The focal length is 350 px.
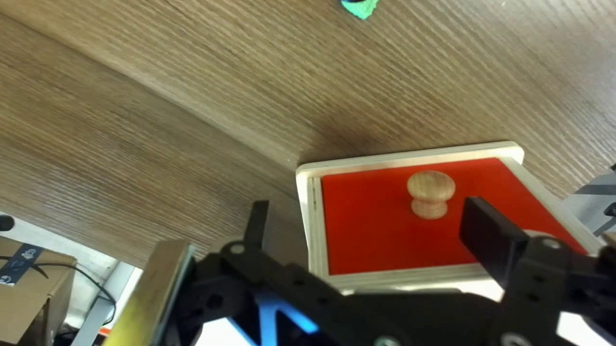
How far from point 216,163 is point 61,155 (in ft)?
0.368

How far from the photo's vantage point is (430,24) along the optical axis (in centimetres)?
20.1

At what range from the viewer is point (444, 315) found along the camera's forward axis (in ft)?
0.287

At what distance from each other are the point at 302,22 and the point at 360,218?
0.386 ft

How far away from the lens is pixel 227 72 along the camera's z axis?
220 millimetres

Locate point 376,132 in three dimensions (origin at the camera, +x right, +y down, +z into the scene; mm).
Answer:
(46, -28, 240)

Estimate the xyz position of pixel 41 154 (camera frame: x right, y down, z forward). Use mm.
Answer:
(-193, -14, 256)

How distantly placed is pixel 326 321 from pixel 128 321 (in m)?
0.047

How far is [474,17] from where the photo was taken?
19.9cm

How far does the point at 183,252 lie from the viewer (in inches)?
4.29

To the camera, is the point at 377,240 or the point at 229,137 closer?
the point at 377,240

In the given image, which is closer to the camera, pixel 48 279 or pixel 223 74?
pixel 223 74

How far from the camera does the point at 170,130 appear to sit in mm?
243

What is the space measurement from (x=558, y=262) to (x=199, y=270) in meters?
0.110

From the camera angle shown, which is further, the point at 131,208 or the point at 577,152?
the point at 131,208

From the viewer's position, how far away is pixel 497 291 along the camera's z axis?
162 millimetres

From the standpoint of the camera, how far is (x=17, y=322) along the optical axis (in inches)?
50.56

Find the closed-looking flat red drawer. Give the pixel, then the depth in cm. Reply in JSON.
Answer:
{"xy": [380, 223], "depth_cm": 19.6}
